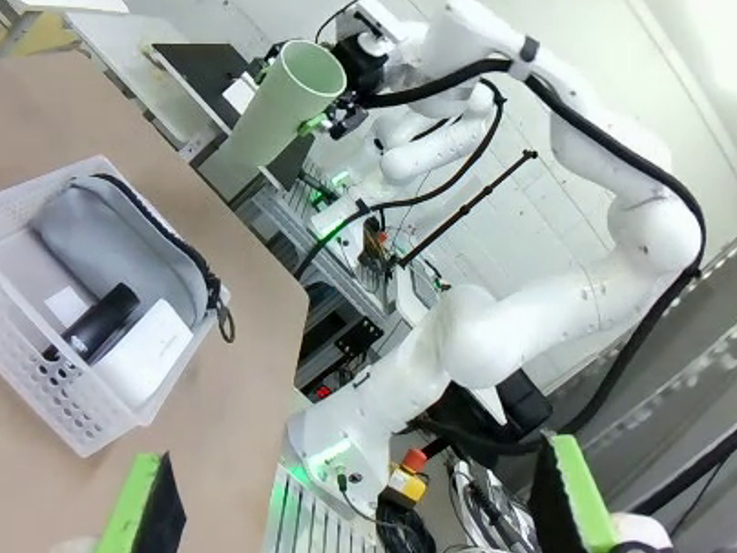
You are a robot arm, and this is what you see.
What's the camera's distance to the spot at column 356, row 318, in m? 2.120 metres
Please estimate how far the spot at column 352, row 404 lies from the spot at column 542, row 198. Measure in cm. 263.5 centimetres
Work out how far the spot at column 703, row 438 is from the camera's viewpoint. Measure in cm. 275.2 centimetres
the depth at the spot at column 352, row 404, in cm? 101.6 centimetres
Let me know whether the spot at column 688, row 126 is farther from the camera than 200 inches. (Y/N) N
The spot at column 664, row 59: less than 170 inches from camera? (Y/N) Y
